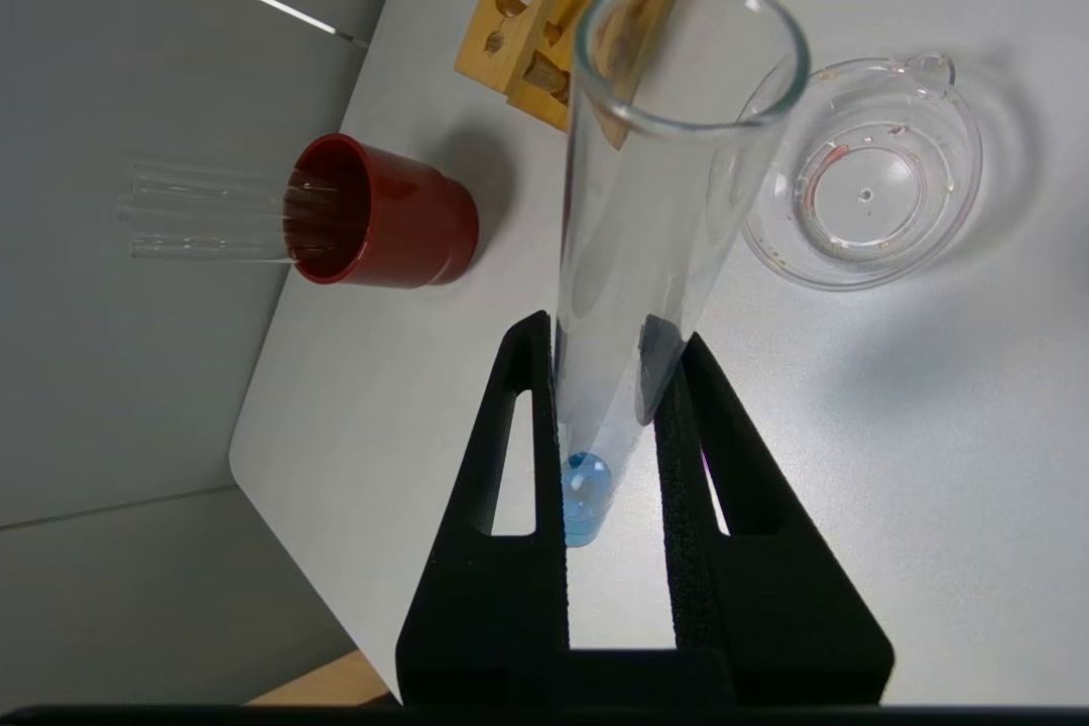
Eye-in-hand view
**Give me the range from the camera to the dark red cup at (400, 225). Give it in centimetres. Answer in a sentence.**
From the lens, the dark red cup at (400, 225) is about 35.1 cm away.

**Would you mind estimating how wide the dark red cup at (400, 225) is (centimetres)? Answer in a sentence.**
The breadth of the dark red cup at (400, 225) is about 7.4 cm.

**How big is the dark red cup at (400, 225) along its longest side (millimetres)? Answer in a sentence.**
The estimate for the length of the dark red cup at (400, 225) is 111 mm.

